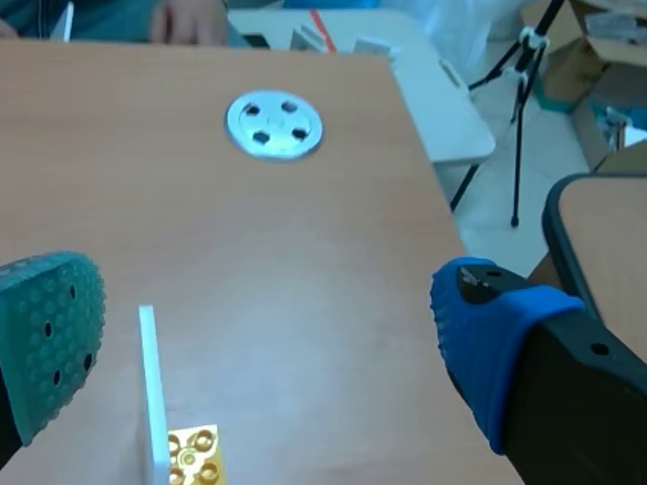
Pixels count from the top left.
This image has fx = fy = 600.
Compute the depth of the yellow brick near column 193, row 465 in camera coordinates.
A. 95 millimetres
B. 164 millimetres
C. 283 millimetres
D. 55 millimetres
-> C. 283 millimetres
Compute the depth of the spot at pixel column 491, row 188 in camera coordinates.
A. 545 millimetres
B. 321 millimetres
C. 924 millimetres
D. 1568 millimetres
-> D. 1568 millimetres
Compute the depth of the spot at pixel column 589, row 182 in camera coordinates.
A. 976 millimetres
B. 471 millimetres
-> B. 471 millimetres
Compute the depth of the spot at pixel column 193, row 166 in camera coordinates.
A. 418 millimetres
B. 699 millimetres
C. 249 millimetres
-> A. 418 millimetres
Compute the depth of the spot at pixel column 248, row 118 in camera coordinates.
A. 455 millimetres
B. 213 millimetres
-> A. 455 millimetres
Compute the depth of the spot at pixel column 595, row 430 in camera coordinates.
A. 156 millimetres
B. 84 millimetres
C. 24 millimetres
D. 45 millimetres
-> B. 84 millimetres
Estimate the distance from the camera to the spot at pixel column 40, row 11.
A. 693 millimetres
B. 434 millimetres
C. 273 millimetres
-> A. 693 millimetres
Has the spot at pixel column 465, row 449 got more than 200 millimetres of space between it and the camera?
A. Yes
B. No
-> A. Yes
